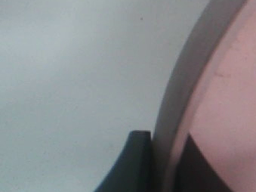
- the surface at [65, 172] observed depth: 242 millimeters.
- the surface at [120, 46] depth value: 217 millimeters.
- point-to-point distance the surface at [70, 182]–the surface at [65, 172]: 9 millimeters.
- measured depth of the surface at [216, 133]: 114 millimeters.
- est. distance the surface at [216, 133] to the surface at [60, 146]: 137 millimeters.
